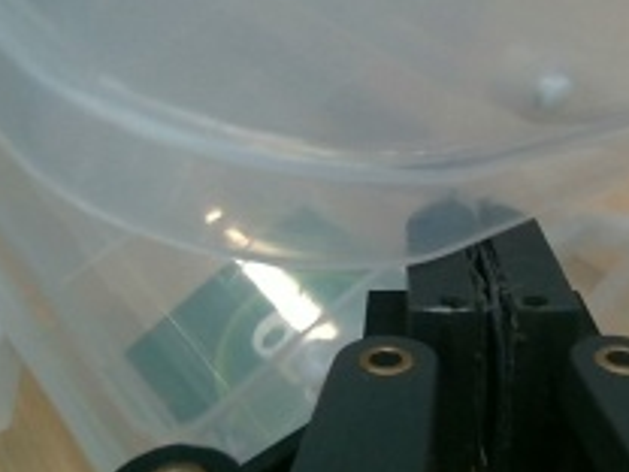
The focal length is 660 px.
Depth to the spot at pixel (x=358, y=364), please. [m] 0.073 metres
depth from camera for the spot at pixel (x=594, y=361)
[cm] 6.9 centimetres
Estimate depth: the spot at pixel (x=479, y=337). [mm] 80 millimetres
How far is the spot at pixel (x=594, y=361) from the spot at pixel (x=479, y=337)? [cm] 1.5 centimetres
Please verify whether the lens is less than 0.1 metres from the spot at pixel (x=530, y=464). Yes
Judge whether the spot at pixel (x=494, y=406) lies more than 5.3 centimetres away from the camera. Yes
